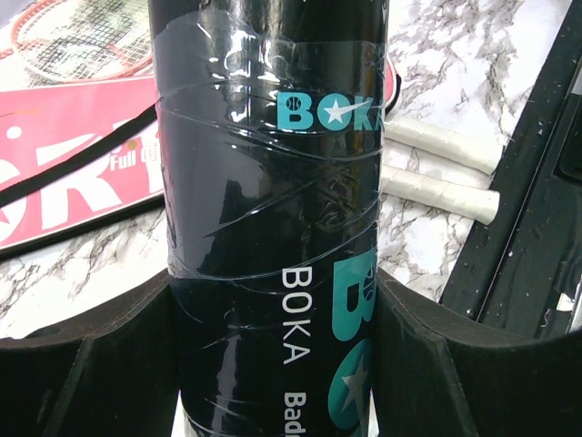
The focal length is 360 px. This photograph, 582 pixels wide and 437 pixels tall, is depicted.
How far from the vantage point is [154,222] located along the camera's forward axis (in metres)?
0.362

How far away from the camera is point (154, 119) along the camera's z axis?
1.276 ft

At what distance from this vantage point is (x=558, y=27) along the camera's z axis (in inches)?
16.42

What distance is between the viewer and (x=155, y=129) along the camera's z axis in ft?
1.264

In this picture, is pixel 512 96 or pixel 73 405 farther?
pixel 512 96

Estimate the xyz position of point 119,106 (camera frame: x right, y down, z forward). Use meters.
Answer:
(-0.196, -0.131, 0.399)

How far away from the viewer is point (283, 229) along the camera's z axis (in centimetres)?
8.3

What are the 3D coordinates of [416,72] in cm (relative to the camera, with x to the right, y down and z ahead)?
(14.2, -17.4, 41.0)

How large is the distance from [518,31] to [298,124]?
1.584 feet

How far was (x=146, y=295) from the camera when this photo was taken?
10.4cm

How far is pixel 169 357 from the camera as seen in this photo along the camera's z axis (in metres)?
0.113

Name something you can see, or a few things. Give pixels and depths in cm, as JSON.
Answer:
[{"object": "racket handles", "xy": [440, 192], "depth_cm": 32.2}, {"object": "dark tube", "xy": [268, 209], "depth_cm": 8.2}, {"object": "black rail", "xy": [536, 228], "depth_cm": 32.3}]

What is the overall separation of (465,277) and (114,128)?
389 millimetres

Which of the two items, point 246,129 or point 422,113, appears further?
point 422,113

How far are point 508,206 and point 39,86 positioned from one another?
0.571 metres

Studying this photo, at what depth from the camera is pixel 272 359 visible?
0.090 meters

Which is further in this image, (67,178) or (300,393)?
(67,178)
